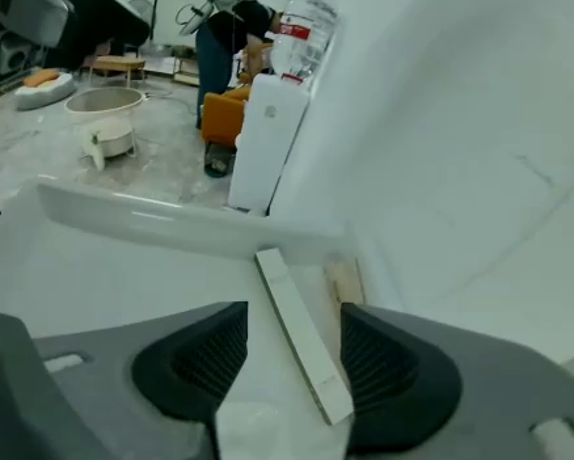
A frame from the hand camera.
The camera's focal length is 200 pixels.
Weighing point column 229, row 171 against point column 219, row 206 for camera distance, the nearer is point column 219, row 206.
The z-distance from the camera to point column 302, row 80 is 0.80 m.
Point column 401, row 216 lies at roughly 0.23 m from the camera.
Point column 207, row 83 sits 1.97 m from the camera.
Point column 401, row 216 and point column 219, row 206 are 1.24 m apart.
